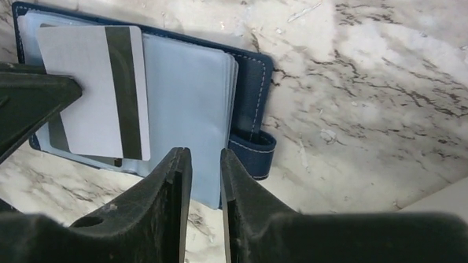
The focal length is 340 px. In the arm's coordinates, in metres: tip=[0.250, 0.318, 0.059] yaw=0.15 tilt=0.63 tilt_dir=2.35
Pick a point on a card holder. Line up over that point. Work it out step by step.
Card holder: at (252, 143)
Where the gripper would land: (235, 122)
Gap right in the picture ≈ 0.010 m
Gap up in the picture ≈ -0.011 m
Picture right, in the arm's axes = (cos(yaw), sin(yaw)) = (cos(0.15), sin(0.15)) = (0.989, 0.149)
Picture up, in the arm's axes = (-sin(yaw), cos(yaw)) = (-0.149, 0.989)
Move = gap right × picture right + gap up × picture up = 0.010 × (0.989, 0.149) + (-0.011) × (-0.149, 0.989) = (0.012, -0.009) m
Target = tip + move = (0.250, 0.318) + (0.012, -0.009) = (0.262, 0.309) m
Distance to move = √(0.012² + (-0.009)²) = 0.015 m
Lined up before the move (within 0.02 m)? 0.015 < 0.02, so yes
